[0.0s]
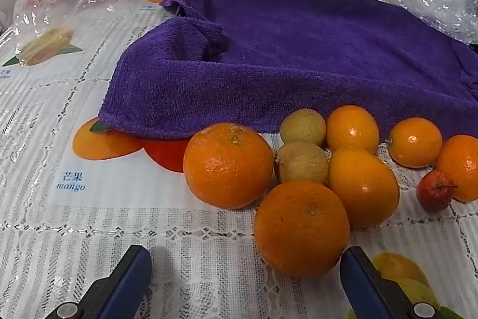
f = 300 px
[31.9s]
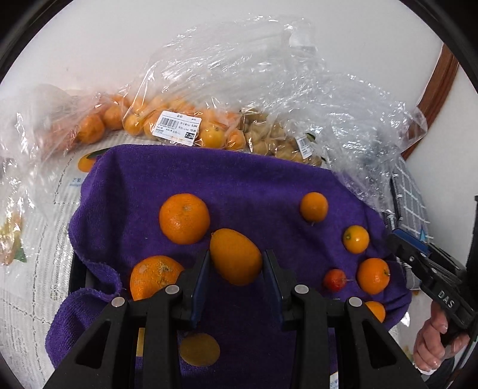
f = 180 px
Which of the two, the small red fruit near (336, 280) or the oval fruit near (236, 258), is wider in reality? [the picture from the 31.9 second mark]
the oval fruit
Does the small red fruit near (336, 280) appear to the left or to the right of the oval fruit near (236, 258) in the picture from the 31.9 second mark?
right
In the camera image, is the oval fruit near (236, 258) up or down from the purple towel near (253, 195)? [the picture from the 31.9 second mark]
down
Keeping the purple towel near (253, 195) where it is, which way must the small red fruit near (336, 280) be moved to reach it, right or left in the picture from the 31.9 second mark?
left
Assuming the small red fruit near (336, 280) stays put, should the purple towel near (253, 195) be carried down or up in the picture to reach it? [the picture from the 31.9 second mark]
down
